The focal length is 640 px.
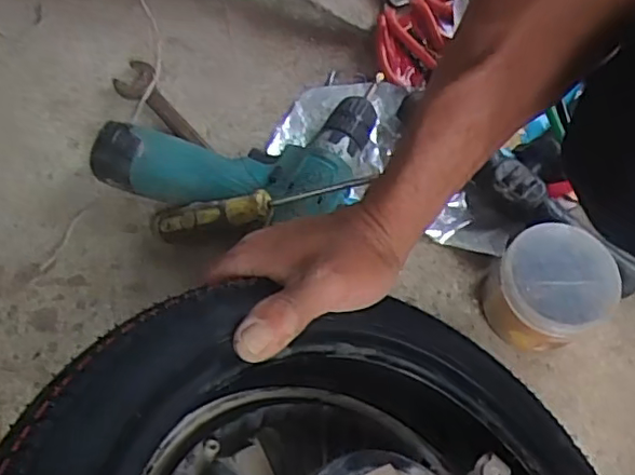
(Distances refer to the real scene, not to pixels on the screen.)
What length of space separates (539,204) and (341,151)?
0.558ft

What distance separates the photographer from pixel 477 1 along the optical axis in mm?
354

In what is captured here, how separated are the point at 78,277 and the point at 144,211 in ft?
0.25

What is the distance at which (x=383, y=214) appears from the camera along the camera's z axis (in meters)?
0.38

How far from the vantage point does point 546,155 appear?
1.773ft

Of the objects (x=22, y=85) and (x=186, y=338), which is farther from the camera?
(x=22, y=85)

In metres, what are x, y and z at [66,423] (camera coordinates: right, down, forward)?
(-0.107, 0.079, 0.273)

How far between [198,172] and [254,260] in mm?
169

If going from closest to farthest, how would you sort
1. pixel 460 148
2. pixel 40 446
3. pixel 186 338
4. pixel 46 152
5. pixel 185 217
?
pixel 40 446, pixel 186 338, pixel 460 148, pixel 185 217, pixel 46 152

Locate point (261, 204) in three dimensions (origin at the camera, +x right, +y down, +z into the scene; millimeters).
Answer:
(-42, -25, 484)

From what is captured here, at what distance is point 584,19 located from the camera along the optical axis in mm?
340

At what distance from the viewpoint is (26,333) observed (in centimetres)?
50.7

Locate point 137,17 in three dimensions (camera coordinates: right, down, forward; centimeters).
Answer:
(-17.6, -21.5, 62.9)

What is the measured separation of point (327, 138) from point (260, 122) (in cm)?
9.4

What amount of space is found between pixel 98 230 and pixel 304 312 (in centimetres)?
27.9

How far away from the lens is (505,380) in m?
0.40

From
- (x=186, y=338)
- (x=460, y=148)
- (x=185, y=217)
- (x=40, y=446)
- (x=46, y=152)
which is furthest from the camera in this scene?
(x=46, y=152)

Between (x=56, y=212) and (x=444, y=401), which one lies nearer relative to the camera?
(x=444, y=401)

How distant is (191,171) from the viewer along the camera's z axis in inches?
20.42

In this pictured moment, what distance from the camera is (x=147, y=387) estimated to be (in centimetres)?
29.5

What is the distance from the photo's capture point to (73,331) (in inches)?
20.05

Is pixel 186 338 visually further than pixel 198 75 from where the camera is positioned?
No

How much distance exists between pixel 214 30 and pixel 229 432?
0.41 meters
